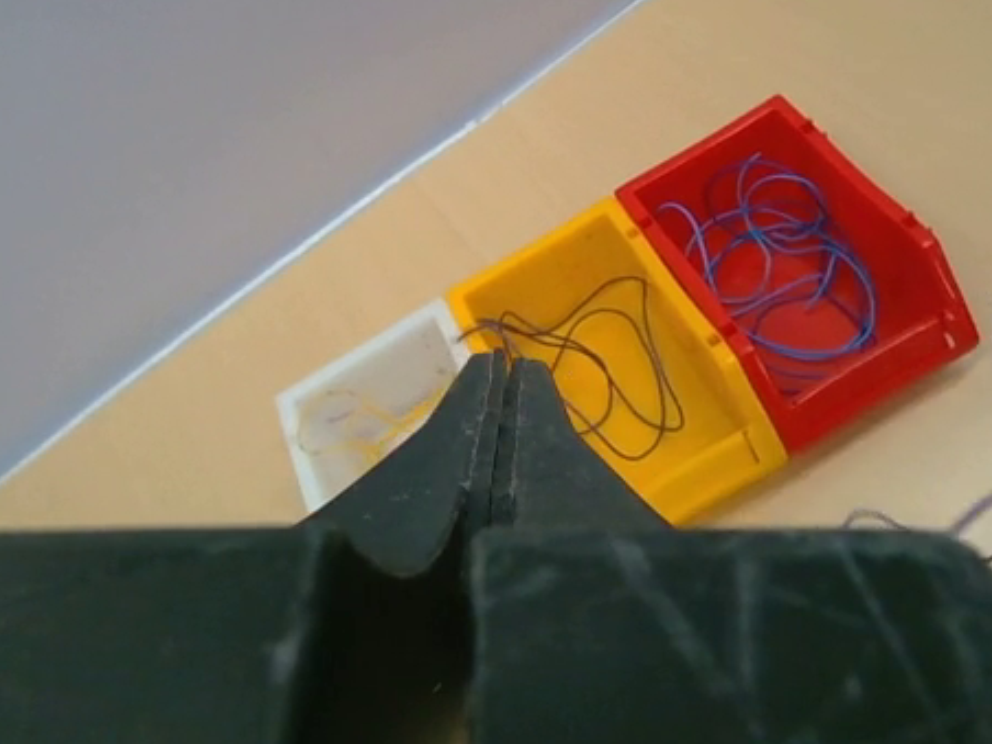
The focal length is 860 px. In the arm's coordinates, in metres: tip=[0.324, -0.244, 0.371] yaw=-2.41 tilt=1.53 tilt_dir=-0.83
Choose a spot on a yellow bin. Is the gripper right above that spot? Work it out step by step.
Yellow bin: pixel (657, 391)
Going straight down, the gripper lands at: (748, 719)
Offset right in the image ≈ -0.028 m
Offset up in the image ≈ 0.181 m
Image right, in the arm's axes = (cos(yaw), sin(yaw)) = (cos(-2.41), sin(-2.41)) = (-0.744, -0.668)
Image up, in the arm's axes = (-sin(yaw), cos(yaw)) = (0.668, -0.744)
Move = offset right * image right + offset up * image up = -0.028 * (-0.744, -0.668) + 0.181 * (0.668, -0.744) = (0.142, -0.116) m
New position = tip + move = (0.324, -0.244) + (0.142, -0.116) = (0.466, -0.360) m
Length of the move = sqrt(0.142^2 + (-0.116)^2) = 0.183 m
Lined up (within 0.02 m)? 0.183 >= 0.02, so no
